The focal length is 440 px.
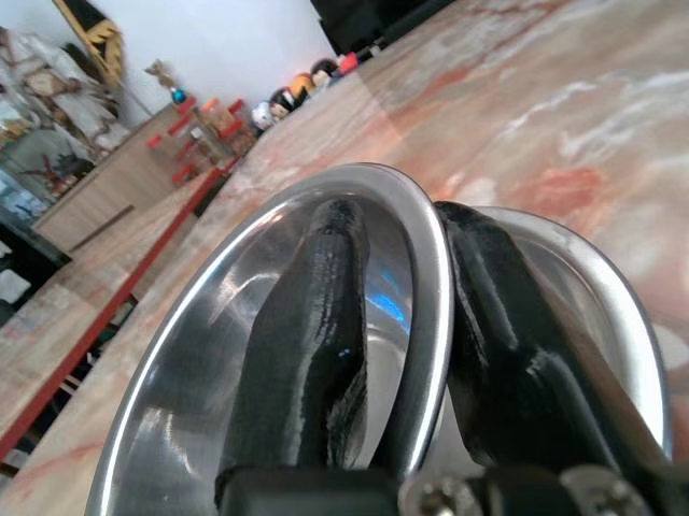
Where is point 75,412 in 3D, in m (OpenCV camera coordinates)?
(-0.282, 0.169, 0.454)

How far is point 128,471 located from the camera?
128mm

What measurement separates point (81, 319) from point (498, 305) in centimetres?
88.8

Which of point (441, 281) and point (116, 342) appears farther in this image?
point (116, 342)

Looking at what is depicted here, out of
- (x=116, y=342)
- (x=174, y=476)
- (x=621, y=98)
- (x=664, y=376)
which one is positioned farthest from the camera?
(x=116, y=342)

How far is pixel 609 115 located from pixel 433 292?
252 millimetres

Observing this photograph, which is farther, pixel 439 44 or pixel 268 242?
pixel 439 44

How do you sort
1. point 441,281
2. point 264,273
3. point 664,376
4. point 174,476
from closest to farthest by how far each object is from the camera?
point 441,281
point 664,376
point 174,476
point 264,273

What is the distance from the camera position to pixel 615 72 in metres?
0.29

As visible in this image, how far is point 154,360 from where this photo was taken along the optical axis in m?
0.15

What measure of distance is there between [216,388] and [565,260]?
124mm

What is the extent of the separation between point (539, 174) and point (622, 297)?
5.94 inches

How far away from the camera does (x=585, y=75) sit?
307 millimetres

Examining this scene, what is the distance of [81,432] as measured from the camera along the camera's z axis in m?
0.40

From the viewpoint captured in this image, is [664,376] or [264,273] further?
[264,273]

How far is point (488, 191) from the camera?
10.79 inches

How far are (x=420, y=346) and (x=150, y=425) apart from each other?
112 mm

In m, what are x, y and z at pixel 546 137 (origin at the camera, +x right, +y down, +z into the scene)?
(0.132, -0.076, 0.280)

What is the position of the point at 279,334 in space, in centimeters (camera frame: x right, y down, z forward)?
(-0.9, 1.2, 6.1)

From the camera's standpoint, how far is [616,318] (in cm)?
11.8

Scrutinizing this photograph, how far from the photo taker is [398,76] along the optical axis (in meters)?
0.64

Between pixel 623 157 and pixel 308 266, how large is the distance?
0.733 feet

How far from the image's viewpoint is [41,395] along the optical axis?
617mm
